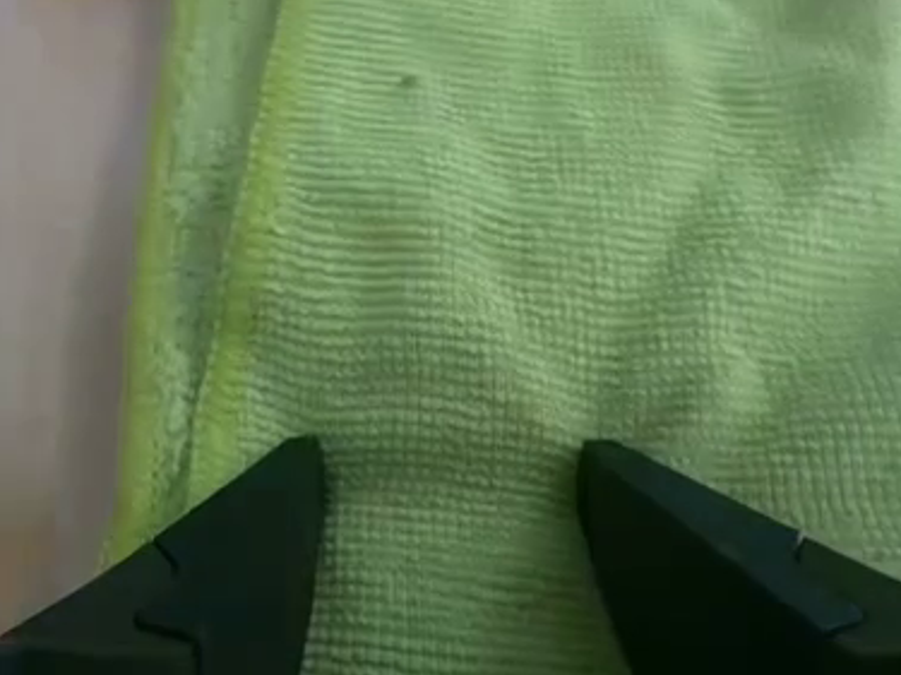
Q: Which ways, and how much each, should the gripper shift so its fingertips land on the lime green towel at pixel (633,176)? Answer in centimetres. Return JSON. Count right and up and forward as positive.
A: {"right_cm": 2.4, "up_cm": 3.8, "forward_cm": 2.1}
